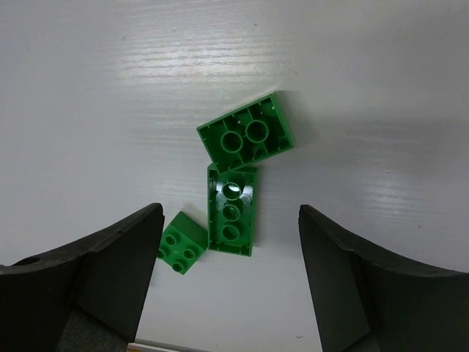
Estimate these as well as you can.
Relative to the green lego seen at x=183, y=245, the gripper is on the right.
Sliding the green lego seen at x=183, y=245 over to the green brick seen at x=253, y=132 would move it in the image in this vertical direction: up.
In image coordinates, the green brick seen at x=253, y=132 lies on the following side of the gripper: right.
